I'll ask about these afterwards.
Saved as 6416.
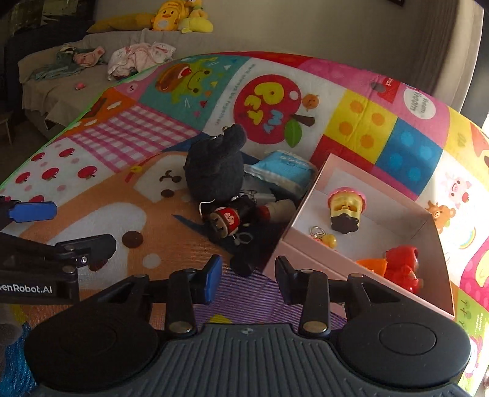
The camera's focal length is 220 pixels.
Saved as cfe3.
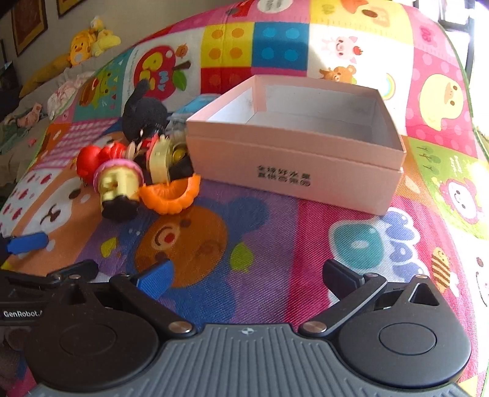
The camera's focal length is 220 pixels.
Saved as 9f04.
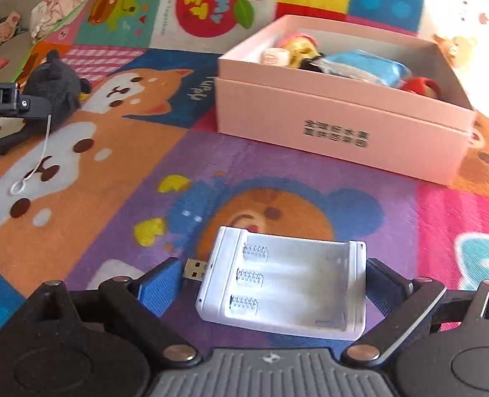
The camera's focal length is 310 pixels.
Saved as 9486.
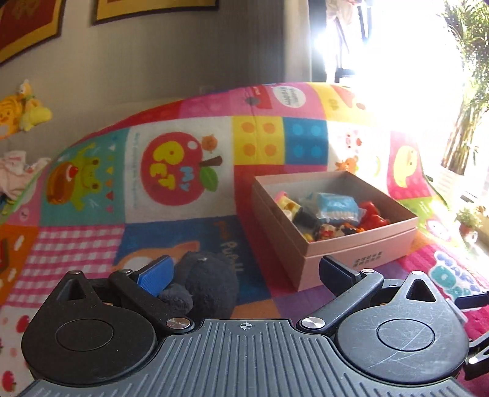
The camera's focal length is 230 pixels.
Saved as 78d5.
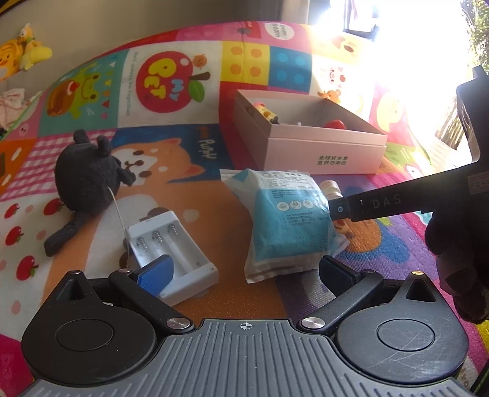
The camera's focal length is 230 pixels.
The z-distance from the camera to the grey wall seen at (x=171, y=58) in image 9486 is 99 cm.
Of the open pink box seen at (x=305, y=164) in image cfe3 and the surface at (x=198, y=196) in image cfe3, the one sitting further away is the surface at (x=198, y=196) in image cfe3.
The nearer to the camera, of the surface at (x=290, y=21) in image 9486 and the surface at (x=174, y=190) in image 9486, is the surface at (x=174, y=190) in image 9486.
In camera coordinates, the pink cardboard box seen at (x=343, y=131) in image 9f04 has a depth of 22 cm.
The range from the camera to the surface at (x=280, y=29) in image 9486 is 56 cm.
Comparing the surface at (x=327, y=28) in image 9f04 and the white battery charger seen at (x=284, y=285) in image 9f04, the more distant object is the surface at (x=327, y=28) in image 9f04.
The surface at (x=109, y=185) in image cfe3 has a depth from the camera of 19 cm.
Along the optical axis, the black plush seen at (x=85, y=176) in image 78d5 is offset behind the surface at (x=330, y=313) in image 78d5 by 10 cm.
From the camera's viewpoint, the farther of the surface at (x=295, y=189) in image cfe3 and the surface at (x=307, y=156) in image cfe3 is the surface at (x=295, y=189) in image cfe3.
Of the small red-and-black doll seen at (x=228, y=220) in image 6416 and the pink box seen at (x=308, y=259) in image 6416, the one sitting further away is the small red-and-black doll.
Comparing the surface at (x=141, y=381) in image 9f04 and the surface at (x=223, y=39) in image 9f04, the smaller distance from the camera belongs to the surface at (x=141, y=381) in image 9f04.
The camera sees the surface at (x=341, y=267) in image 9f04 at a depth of 12 cm.
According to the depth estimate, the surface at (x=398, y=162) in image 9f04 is 22 cm from the camera.
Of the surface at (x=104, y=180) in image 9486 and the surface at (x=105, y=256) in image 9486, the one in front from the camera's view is the surface at (x=105, y=256) in image 9486.
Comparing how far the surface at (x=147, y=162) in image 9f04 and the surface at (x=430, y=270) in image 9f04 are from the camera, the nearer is the surface at (x=430, y=270) in image 9f04.
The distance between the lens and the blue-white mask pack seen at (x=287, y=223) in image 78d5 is 16 cm.
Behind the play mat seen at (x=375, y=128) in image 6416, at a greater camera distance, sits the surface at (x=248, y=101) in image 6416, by 7 cm.
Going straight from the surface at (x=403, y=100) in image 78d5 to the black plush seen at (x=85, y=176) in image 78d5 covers 78 cm.
